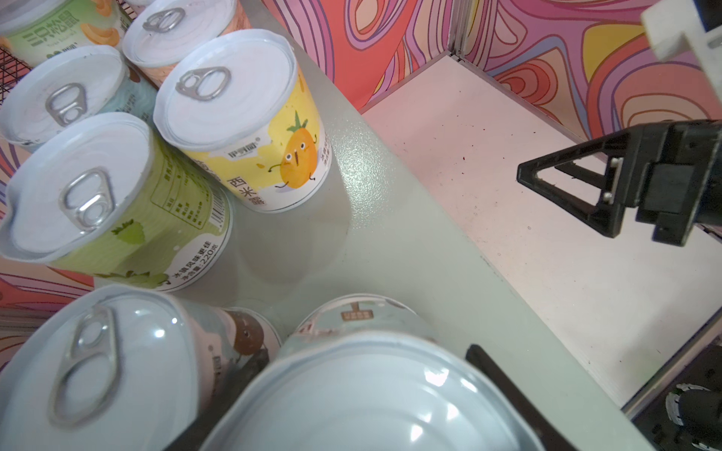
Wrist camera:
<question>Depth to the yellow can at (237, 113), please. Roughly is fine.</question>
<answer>12 centimetres, roughly.</answer>
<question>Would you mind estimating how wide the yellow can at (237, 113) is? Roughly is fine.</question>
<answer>Roughly 7 centimetres.</answer>
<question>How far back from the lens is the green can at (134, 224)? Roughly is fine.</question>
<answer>Roughly 11 centimetres from the viewpoint.</answer>
